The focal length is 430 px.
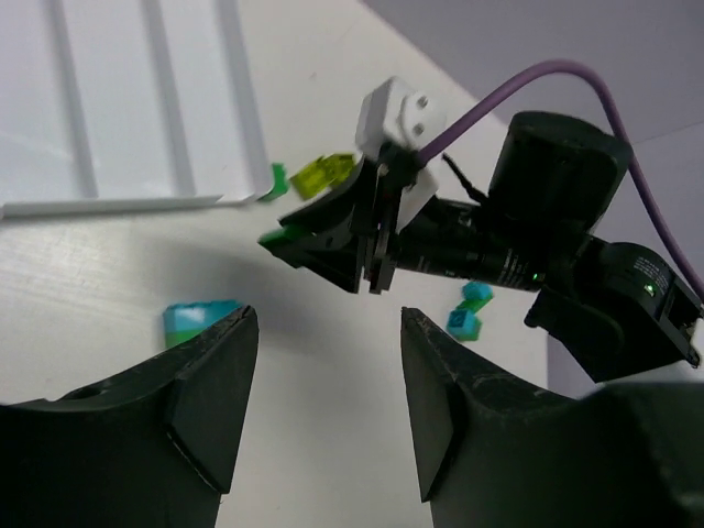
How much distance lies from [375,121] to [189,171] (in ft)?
0.854

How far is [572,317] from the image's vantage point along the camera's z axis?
0.258 m

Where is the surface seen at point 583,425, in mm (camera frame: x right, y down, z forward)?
(23, 15, 40)

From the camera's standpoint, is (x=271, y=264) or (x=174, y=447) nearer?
(x=174, y=447)

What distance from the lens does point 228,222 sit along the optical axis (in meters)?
0.439

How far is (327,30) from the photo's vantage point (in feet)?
1.862

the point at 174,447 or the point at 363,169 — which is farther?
the point at 363,169

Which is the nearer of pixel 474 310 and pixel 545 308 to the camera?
pixel 545 308

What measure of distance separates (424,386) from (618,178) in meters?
0.197

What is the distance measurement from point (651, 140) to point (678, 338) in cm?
77.3

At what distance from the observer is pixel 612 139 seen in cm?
23.0

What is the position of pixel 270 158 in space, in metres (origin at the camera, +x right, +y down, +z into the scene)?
(-0.082, -0.122, 0.482)

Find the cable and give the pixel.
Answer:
(572, 67)

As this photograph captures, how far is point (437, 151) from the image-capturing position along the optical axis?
219mm

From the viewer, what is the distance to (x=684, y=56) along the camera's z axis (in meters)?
0.643

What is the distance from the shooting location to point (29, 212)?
1.060ft

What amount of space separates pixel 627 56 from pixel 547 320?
1.998 ft

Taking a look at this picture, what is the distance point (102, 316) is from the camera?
35.4 centimetres
